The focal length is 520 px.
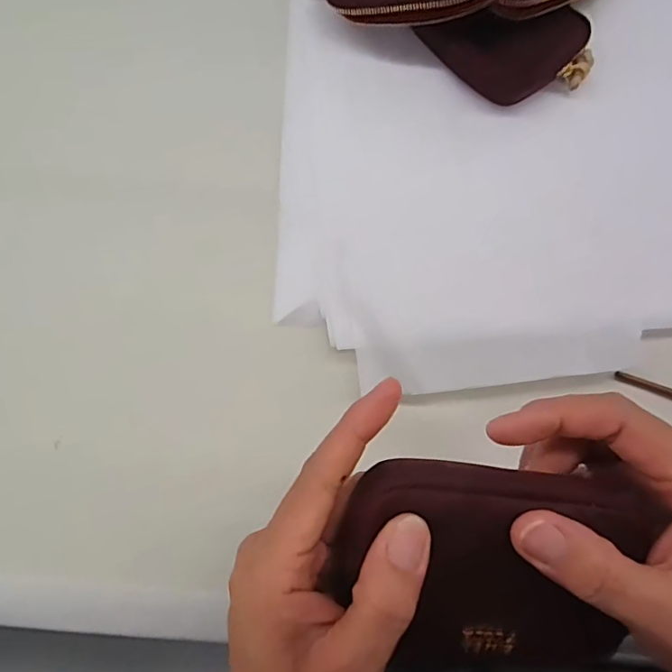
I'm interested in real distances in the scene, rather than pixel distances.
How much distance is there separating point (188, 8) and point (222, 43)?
55 millimetres

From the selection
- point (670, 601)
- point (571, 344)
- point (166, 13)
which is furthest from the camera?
point (166, 13)

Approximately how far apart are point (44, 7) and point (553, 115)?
556mm

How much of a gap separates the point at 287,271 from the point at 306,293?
2.0 centimetres

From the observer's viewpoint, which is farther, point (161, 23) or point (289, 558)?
point (161, 23)

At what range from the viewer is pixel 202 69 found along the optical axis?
0.665 meters

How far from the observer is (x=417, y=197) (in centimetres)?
32.6

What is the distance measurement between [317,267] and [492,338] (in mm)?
117

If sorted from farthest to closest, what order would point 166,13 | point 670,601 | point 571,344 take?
point 166,13 → point 571,344 → point 670,601

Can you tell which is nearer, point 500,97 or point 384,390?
point 384,390

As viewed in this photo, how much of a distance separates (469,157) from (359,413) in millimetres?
218

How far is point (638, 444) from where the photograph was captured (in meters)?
0.184

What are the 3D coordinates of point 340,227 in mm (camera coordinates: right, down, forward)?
(3, -67, 321)

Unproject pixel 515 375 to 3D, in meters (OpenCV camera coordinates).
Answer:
(0.110, 0.024, 0.315)

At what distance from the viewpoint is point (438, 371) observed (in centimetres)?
31.4

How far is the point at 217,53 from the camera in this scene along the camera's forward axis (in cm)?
66.8

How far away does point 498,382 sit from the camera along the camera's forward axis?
31.5 centimetres

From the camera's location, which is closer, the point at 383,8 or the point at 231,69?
the point at 383,8

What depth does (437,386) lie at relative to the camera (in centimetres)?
31.2

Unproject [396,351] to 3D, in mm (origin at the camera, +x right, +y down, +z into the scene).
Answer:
(37, 9, 312)

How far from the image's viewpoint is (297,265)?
0.327 metres

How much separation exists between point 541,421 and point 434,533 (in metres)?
0.057

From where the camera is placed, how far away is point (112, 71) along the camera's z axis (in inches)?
24.29
